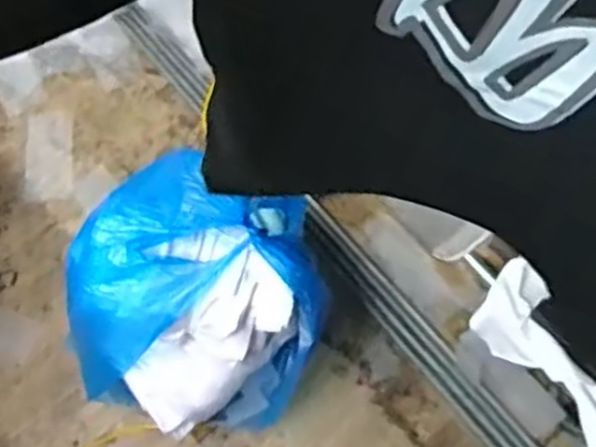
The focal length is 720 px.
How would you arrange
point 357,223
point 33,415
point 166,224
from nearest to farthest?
point 166,224, point 33,415, point 357,223

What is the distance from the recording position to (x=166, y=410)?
55.92 inches

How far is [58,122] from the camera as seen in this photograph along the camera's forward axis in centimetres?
188.1

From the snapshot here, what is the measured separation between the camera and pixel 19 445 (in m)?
1.515

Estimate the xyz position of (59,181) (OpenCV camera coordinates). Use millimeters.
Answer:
(-604, -105, 1808)

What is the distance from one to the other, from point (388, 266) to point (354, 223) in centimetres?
12.8

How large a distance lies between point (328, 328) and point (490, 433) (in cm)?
40.5

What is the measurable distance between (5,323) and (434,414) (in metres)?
0.982

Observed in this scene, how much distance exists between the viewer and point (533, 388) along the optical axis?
61.65 inches

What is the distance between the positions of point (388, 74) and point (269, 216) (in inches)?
32.28

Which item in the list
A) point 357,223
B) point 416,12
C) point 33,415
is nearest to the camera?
point 416,12

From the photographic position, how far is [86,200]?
1.773m

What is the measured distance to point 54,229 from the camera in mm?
1748

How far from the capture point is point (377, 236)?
1.736m

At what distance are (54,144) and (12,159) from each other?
112 mm

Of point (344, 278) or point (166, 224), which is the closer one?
point (166, 224)

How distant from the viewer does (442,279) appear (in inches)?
66.96

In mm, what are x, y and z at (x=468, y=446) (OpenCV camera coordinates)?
(360, 471, 1552)

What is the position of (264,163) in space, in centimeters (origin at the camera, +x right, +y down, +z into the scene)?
(-2.5, -4.5, 54.4)

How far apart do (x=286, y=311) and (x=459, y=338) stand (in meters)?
0.514

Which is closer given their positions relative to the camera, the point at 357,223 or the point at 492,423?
the point at 492,423

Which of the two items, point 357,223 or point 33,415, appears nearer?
point 33,415

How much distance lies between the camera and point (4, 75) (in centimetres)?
194.3
